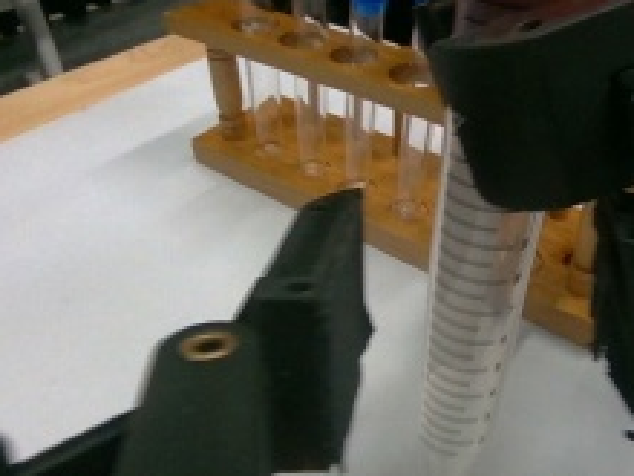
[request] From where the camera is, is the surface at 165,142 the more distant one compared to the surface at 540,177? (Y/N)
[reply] Y.
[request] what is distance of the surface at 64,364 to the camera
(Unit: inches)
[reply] Around 10.3 inches.
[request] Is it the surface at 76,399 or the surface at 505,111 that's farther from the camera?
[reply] The surface at 76,399.
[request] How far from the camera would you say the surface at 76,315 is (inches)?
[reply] Around 11.1 inches.
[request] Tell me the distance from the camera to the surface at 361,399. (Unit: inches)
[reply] Around 9.3 inches.
